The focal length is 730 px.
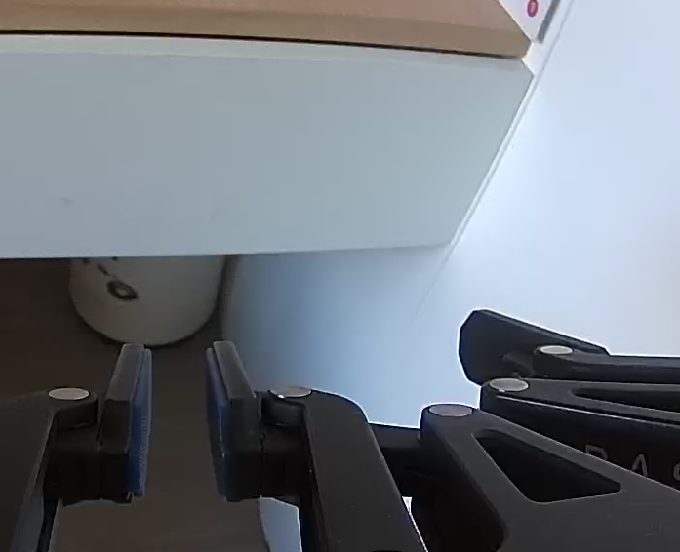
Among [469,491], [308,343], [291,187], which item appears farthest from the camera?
[308,343]

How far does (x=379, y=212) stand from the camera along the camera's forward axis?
510mm

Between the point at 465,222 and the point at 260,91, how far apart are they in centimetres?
20.4

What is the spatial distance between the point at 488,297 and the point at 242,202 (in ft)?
0.615

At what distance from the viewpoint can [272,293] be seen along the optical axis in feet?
2.942

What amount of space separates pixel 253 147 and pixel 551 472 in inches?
14.29

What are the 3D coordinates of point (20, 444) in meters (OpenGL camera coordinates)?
(-0.038, -0.022, -0.083)

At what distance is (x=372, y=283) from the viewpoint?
67.1 centimetres

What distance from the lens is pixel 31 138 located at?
0.374m

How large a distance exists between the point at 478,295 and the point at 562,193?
0.115 m

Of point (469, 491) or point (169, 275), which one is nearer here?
point (469, 491)

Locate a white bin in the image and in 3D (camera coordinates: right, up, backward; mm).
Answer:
(149, 301), at (-253, -36, -962)

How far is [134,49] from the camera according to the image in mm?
353

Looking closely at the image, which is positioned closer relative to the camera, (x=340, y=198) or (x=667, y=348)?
(x=667, y=348)

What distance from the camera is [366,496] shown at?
0.080 m

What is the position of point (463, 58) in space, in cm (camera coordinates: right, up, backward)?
(7.9, 13.0, -43.3)

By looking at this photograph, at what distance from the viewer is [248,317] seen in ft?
3.237

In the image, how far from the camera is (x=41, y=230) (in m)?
0.427

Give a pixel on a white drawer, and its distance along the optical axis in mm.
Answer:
[130, 142], 399 mm
